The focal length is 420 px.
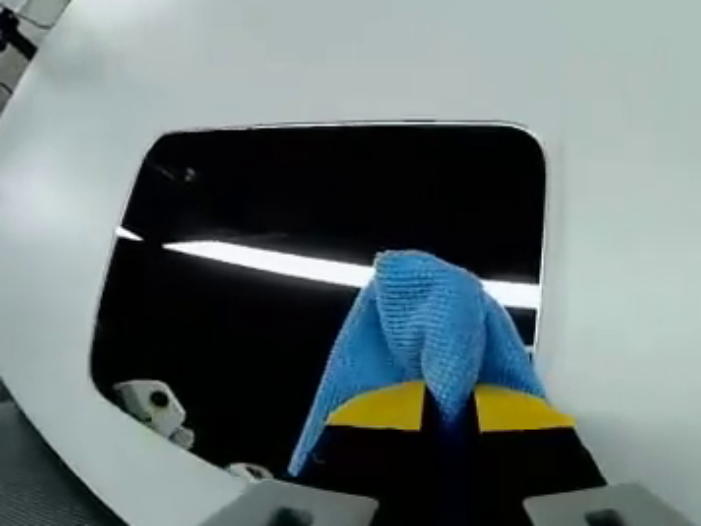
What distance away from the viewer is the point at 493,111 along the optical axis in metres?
0.158

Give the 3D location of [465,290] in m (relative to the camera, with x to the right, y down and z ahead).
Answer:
(0.029, 0.007, 0.102)

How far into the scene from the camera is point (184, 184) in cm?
21.3

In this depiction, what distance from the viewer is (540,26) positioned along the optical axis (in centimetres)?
16.1

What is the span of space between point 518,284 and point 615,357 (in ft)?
0.142

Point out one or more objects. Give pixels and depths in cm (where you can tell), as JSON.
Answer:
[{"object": "blue cloth", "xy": [414, 324], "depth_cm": 10.6}, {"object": "mirror", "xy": [345, 243]}]

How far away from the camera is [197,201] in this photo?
0.667 ft

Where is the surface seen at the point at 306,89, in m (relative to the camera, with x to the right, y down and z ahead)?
(-0.025, -0.089, 0.203)

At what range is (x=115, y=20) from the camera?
0.375 metres

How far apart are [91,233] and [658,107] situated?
1.103ft

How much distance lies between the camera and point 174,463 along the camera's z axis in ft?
0.569

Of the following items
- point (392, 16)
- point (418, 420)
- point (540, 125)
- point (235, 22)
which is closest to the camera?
point (418, 420)

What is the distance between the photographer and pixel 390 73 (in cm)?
18.5

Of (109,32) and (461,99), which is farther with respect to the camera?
(109,32)

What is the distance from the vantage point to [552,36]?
0.516ft

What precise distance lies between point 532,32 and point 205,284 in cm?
19.7

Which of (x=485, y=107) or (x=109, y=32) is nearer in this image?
(x=485, y=107)

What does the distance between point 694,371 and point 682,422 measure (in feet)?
0.062
